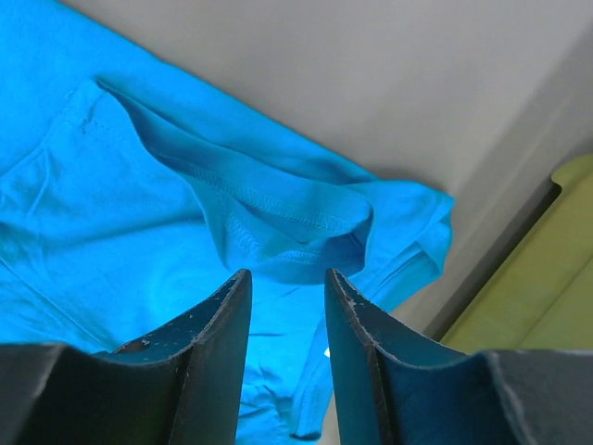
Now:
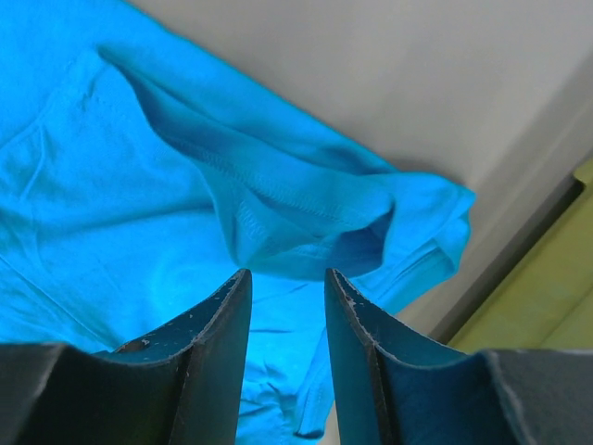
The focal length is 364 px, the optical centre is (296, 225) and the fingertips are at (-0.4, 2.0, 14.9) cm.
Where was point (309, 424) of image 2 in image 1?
[306, 426]
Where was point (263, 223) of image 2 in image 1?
[251, 232]
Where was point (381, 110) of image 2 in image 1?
[363, 125]
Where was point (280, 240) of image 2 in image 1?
[267, 247]
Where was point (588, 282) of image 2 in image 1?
[565, 280]
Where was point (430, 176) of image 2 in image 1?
[410, 183]
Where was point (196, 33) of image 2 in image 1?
[187, 61]
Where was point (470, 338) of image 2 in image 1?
[458, 338]
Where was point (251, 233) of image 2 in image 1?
[240, 241]
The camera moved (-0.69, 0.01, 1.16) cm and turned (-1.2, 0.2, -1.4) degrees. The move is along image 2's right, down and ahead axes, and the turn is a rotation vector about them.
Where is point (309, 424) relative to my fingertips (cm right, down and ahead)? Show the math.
In image 1: (306, 426)
Lens distortion: small
Without the rotation = (306, 426) rotated by (1.2, -0.2, 1.4) degrees = (300, 416)
Parallax in x = 300 - 309 = -9 px, too small to triangulate
Estimated depth: about 25.1 cm
Right of the camera: about 0.9 cm
Down from the camera: about 13.9 cm
Offset = (right, down, depth) - fingertips = (0.9, 13.9, 25.1) - (-0.4, 2.0, 14.9) = (1.3, 11.9, 10.2) cm
Between the fingers? no
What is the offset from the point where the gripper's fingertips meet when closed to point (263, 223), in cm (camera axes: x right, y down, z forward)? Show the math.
In image 1: (251, 232)
Lens distortion: small
Without the rotation = (251, 232) rotated by (1.2, -0.2, 1.4) degrees = (250, 223)
Parallax in x = 250 - 263 = -13 px
Pixels from centre = 250 - 296 = -46 px
Depth = (focal length * move right - pixels from centre * move ahead) / parallax = (364 * (-0.69) - (-46) * 1.16) / (-13) = (-251.16 - (-53.36)) / (-13) = -197.8 / (-13) = 15.2 cm
Right of the camera = (x - centre x) * depth / focal length = (263 - 296) * 15.2 / 364 = -1.4 cm
Down from the camera = (y - centre y) * depth / focal length = (223 - 225) * 15.2 / 364 = -0.1 cm
Offset = (right, down, depth) - fingertips = (-1.4, -0.1, 15.2) - (-0.4, 2.0, 14.9) = (-1.0, -2.1, 0.3) cm
Between the fingers? no
